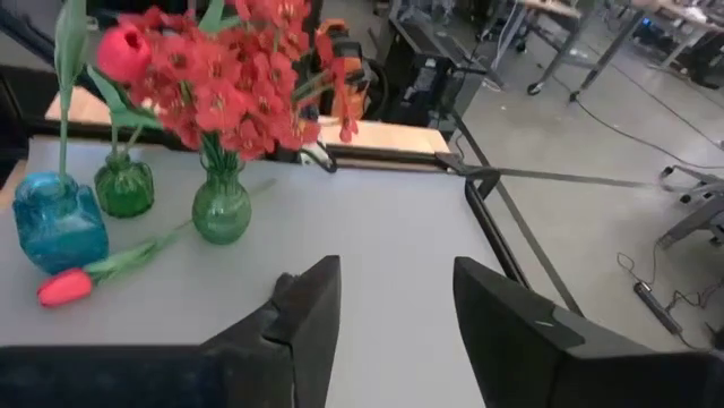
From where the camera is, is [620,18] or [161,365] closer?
[161,365]

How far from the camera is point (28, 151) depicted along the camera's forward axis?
49.5 centimetres

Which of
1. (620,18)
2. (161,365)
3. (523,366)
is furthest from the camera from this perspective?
(620,18)

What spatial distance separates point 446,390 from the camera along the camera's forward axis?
45.0 centimetres

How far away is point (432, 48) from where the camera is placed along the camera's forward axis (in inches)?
84.10

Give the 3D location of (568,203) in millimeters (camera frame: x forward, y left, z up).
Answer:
(2411, -1358, 17)

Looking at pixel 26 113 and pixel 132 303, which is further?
pixel 26 113

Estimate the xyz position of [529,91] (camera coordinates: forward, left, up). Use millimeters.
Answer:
(3478, -1590, 1097)

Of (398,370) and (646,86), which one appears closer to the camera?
(398,370)

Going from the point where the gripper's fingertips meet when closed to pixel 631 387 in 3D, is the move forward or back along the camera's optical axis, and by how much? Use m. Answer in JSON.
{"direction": "back", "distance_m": 0.065}

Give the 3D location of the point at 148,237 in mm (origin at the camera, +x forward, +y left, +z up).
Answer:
(476, 282, -41)

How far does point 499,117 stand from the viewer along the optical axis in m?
2.95

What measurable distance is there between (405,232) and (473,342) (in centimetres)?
52.5

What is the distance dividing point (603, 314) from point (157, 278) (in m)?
2.05

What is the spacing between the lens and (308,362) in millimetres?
68

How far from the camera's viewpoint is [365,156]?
70.6cm

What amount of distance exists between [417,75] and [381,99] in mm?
251

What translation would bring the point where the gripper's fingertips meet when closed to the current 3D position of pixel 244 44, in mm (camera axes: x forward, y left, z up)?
(173, 103, 143)

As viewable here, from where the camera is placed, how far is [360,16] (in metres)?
3.38

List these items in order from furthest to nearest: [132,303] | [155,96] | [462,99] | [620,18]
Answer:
1. [620,18]
2. [462,99]
3. [132,303]
4. [155,96]

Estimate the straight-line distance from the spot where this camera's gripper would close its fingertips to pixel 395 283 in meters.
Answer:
0.44

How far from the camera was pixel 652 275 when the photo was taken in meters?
2.13

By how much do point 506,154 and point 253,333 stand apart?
274.6 centimetres

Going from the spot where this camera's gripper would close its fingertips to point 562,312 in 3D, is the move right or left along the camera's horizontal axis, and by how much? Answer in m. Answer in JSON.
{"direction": "right", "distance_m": 0.028}

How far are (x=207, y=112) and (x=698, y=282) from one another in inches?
116.63

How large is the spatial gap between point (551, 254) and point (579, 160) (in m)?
1.23

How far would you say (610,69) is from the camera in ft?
15.20
